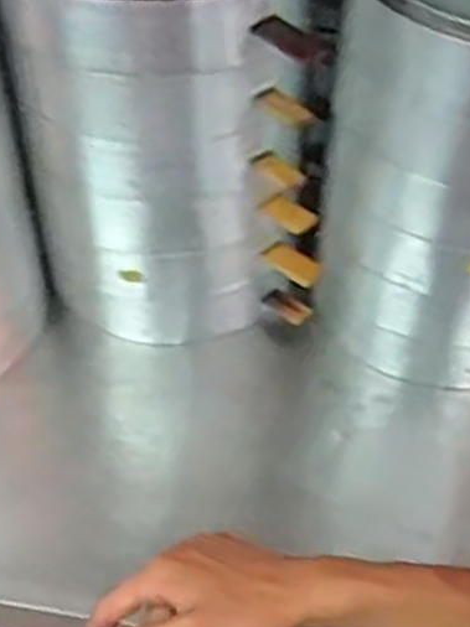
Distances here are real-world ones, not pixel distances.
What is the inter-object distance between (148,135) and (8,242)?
0.678 feet

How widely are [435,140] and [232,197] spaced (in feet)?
0.731

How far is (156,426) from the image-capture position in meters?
0.949

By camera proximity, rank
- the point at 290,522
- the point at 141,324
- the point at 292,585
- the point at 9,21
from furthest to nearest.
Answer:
the point at 141,324, the point at 290,522, the point at 9,21, the point at 292,585

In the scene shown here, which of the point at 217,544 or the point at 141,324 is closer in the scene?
the point at 217,544

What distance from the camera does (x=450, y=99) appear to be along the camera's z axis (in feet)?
2.439

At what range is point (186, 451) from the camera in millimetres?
923

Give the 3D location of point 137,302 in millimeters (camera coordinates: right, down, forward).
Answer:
(-98, -10, 963)

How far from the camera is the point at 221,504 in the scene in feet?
2.882

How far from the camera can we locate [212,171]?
34.93 inches

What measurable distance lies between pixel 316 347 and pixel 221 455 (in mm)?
170

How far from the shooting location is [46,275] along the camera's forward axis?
1.000 metres

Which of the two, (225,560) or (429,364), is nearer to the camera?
(225,560)

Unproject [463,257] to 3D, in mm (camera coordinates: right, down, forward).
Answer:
(206, -51, 839)

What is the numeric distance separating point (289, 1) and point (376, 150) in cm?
14.3

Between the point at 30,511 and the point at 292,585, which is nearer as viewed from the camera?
the point at 292,585

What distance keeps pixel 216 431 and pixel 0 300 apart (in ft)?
0.848

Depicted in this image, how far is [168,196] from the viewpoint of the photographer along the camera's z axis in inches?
34.31

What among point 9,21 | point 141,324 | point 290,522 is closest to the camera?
point 9,21

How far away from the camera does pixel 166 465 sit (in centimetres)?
91.4

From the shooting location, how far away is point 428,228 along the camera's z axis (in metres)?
0.824

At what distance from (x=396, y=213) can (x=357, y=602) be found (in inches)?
17.32

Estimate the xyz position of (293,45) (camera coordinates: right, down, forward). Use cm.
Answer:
(4.9, -22.2, 78.8)
